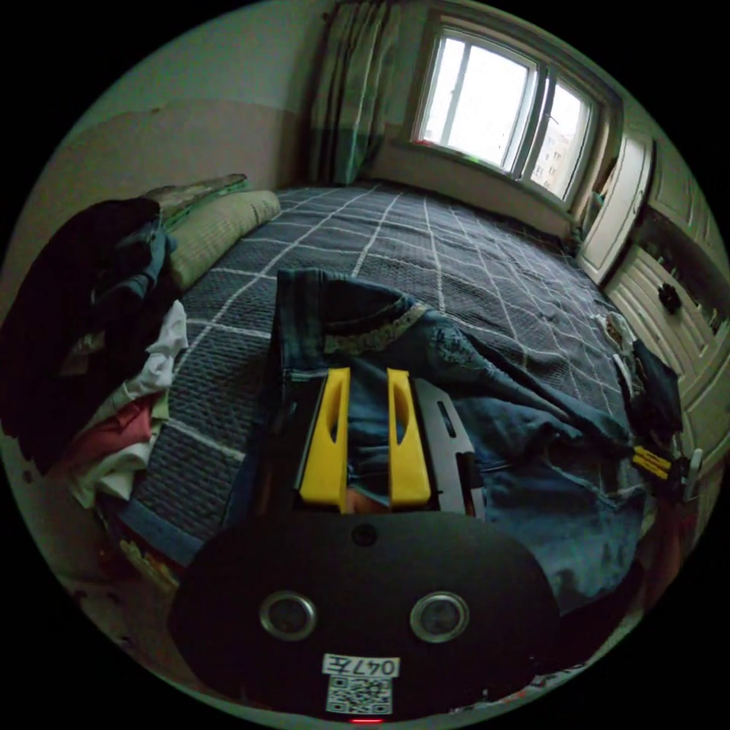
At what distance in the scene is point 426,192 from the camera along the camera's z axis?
1635 mm

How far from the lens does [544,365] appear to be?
470 millimetres

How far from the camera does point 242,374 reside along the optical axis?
305 millimetres

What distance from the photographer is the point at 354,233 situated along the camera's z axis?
0.715 meters

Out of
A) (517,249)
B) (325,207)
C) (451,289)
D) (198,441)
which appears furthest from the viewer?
(517,249)

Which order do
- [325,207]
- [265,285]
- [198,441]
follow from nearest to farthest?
[198,441], [265,285], [325,207]

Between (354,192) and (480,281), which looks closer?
(480,281)

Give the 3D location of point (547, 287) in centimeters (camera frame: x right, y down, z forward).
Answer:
(98.7, -45.8, 87.7)

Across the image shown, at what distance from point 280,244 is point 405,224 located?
0.627 meters

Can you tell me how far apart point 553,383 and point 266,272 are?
2.638 feet

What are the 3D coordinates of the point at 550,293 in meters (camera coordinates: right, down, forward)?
(0.954, -0.409, 0.838)

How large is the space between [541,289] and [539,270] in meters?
0.379

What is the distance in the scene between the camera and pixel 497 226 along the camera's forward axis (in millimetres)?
1486

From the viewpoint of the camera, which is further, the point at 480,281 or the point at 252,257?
the point at 480,281

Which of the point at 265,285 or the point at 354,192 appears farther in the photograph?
the point at 354,192

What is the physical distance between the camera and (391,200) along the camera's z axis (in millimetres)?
1245

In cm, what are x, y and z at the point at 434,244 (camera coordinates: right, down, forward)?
(27.6, -52.7, 77.8)

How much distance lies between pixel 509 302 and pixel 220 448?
2.797 ft

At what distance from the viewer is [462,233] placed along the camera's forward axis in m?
1.010

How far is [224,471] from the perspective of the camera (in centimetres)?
21.6

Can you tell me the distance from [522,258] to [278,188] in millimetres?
1824

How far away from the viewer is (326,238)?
656 mm

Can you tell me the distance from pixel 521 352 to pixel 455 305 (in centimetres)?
21.4
